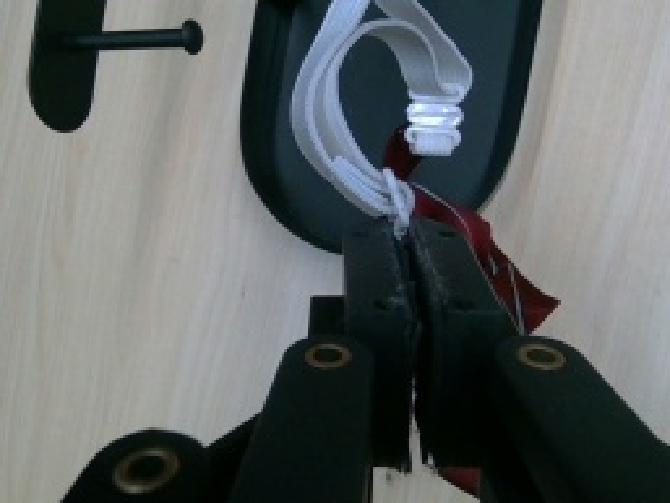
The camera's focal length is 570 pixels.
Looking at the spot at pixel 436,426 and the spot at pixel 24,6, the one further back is the spot at pixel 24,6.
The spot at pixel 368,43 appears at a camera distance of 13 inches.
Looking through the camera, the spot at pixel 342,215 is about 13 inches away.
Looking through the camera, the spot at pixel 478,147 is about 12 inches away.
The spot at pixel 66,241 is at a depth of 16 inches.
